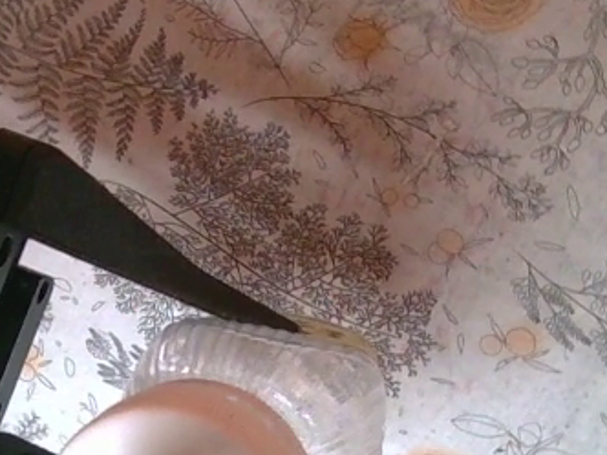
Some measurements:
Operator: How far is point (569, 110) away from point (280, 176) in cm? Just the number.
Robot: 11.5
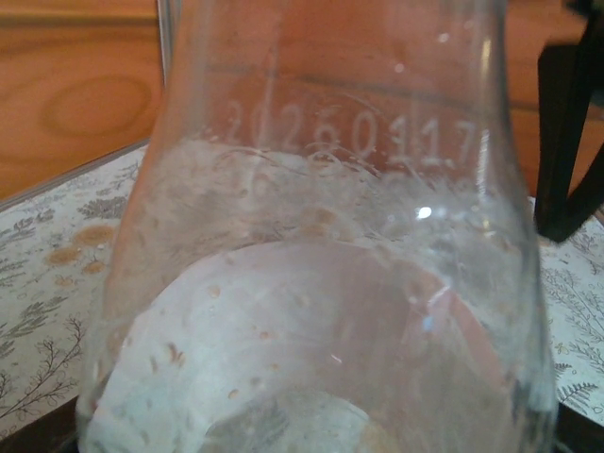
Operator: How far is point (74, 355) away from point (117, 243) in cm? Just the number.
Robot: 12.1
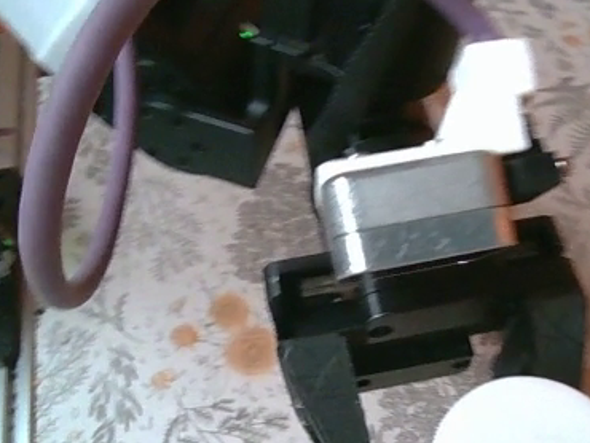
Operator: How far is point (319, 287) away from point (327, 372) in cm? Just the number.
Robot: 3.0
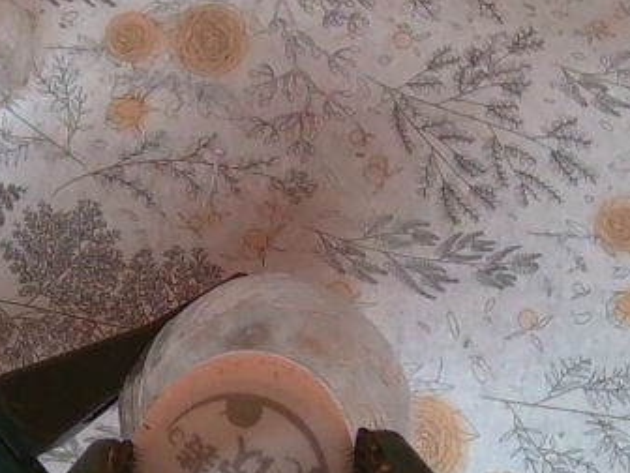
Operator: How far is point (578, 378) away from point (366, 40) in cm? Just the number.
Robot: 19.0
